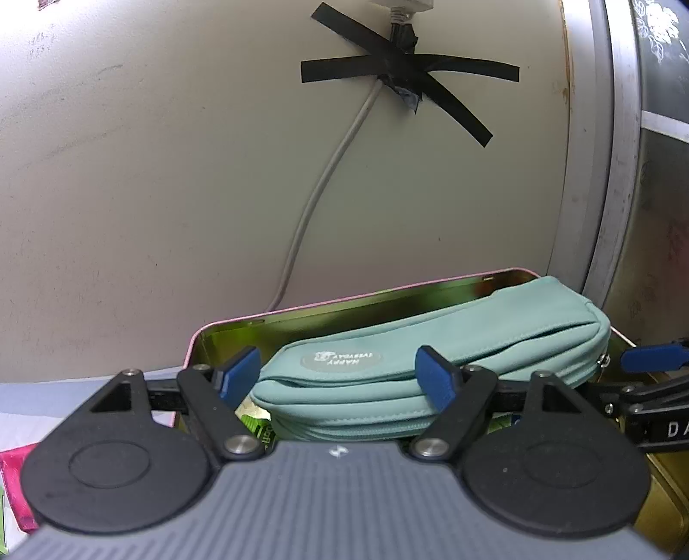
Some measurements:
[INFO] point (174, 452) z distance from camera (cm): 5.4
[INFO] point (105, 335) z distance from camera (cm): 25.1
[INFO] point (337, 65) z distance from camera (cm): 20.8
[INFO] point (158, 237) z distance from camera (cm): 23.1
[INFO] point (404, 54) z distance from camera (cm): 21.1
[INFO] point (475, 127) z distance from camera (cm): 26.1
